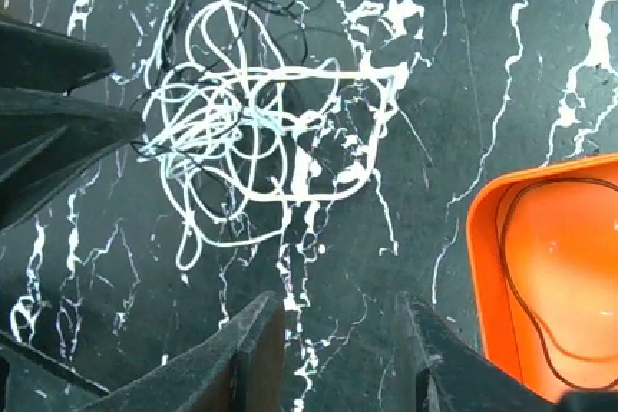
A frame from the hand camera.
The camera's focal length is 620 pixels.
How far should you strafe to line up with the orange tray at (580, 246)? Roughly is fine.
The horizontal offset in the image from the tool tip to the orange tray at (580, 246) is 105 mm to the right.
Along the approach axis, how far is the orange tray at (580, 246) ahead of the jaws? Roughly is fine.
Moving straight along its axis, the tool tip reaches the level of the orange tray at (580, 246) after 91 mm.
